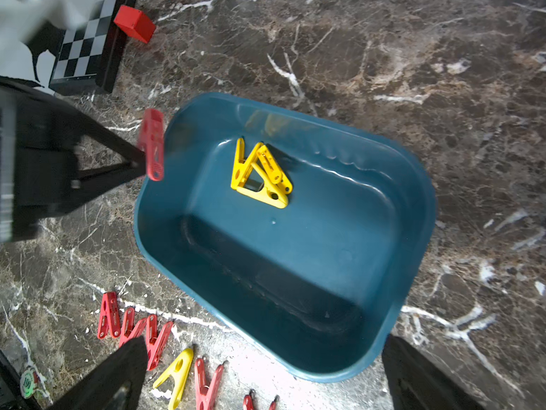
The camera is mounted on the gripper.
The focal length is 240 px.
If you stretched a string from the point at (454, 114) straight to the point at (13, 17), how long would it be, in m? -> I get 0.301 m.
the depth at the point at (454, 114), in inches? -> That's 8.6 in.
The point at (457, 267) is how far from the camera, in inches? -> Roughly 7.7 in from the viewpoint.
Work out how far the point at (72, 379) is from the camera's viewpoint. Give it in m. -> About 0.317 m.
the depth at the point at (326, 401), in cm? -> About 21.0 cm from the camera.
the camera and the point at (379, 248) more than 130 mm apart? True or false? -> True.
